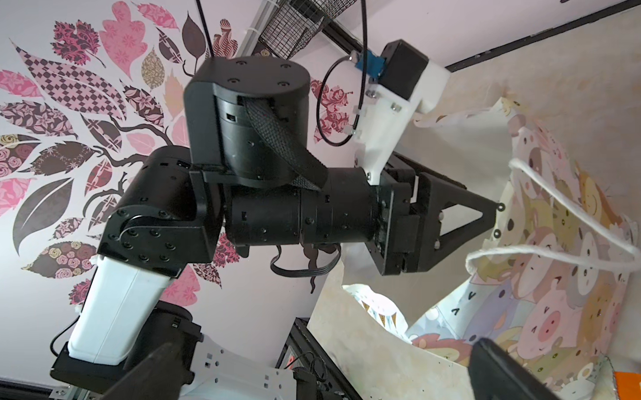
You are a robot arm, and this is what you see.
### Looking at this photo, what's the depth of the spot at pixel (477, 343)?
93 mm

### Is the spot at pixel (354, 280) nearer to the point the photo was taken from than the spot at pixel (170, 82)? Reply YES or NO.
YES

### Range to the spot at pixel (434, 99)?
198 mm

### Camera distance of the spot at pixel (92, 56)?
626 mm

